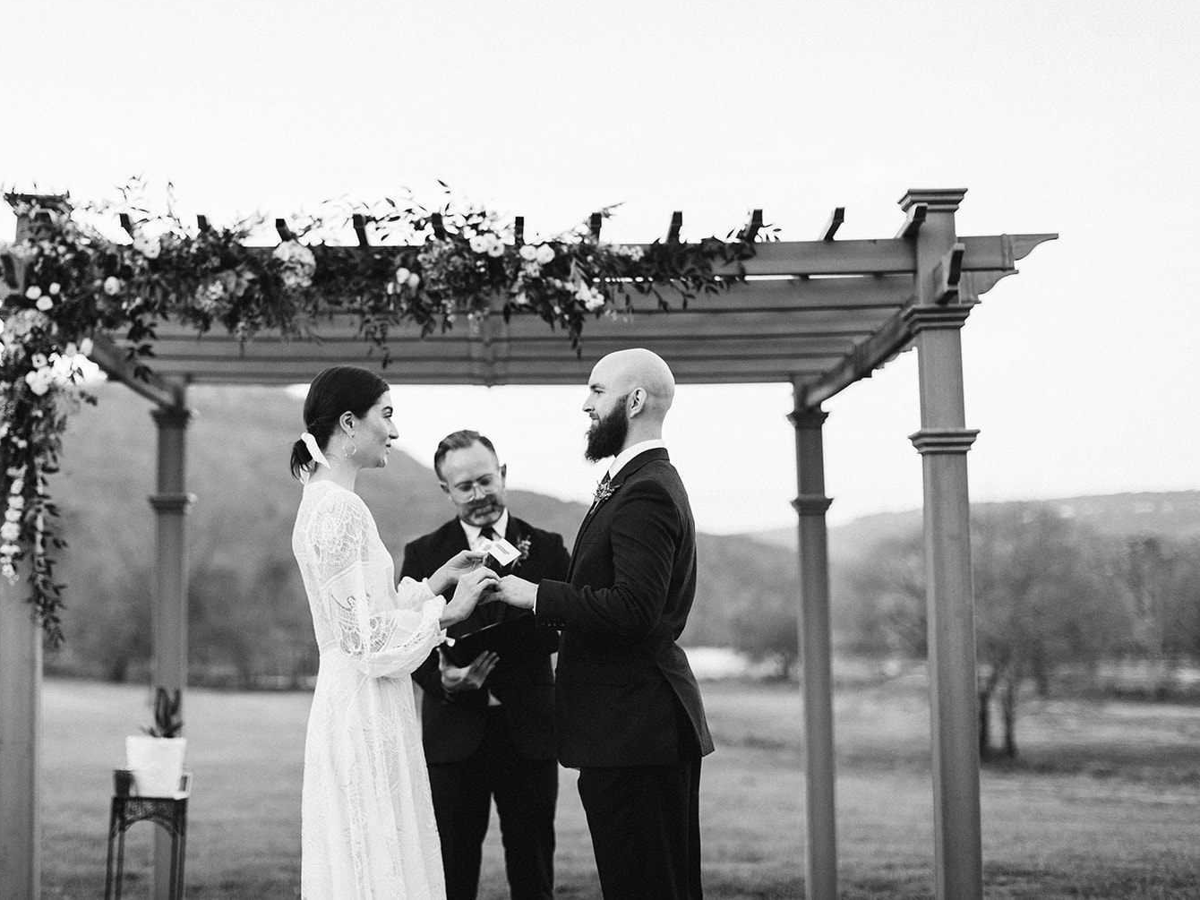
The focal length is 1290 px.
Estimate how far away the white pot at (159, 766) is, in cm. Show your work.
Endpoints: (154, 737), (154, 797)
Actual size ≈ 25.3 cm
Size in pixels = 797 − 737 = 60 px
Distance = focal length × actual size / size in pixels = 1290 × 25.3 / 60 = 544.0 cm
